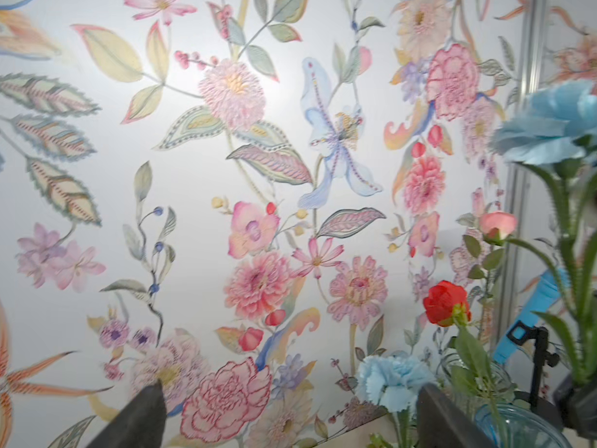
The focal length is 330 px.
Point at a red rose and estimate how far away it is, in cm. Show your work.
Location: (447, 301)
Edge pixels: (425, 309), (466, 297)
Span in pixels = √((466 − 425)² + (309 − 297)²) = 43 px
Real span ≈ 6.8 cm
Distance = focal length × real span ÷ span in pixels = 330 × 6.8 ÷ 43 = 52.2 cm
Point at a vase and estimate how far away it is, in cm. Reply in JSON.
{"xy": [531, 441], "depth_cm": 40.7}
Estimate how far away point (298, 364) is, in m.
0.610
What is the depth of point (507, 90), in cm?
79.2
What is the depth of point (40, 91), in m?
0.386
